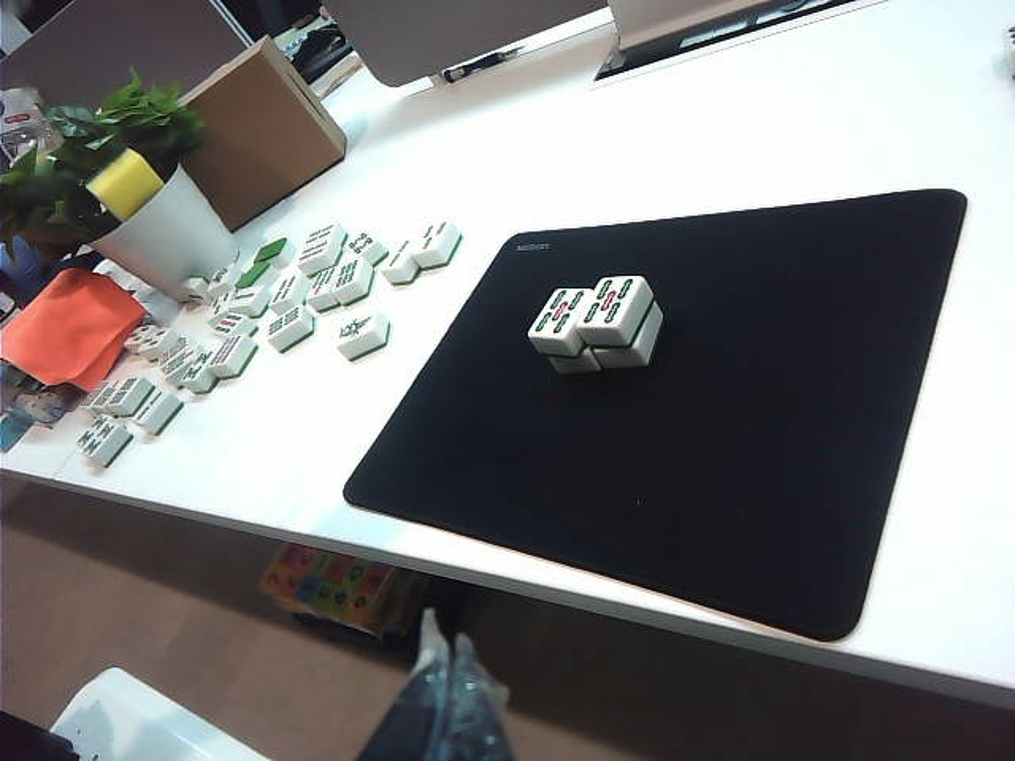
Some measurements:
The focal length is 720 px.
[request] Edge to edge, how wide is the plant pot?
[reply] Approximately 5.2 inches.
[request] What's the distance from my viewpoint to the plant pot?
[reply] Approximately 37.4 inches.
[request] Distance of the cardboard box located at (x=273, y=138) from the lens?
[reply] Approximately 41.3 inches.
